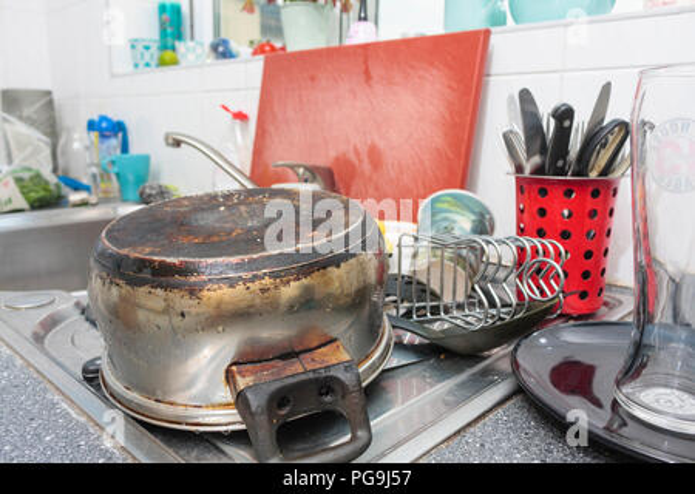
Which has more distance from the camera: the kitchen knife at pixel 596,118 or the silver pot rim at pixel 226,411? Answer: The kitchen knife
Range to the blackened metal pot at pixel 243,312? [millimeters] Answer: 496 mm
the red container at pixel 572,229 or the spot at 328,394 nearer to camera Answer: The spot at 328,394
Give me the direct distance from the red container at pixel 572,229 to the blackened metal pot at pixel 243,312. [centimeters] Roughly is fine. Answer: 41 cm
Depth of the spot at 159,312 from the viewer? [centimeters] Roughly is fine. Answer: 50 cm
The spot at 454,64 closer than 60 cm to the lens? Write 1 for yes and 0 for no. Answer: 0
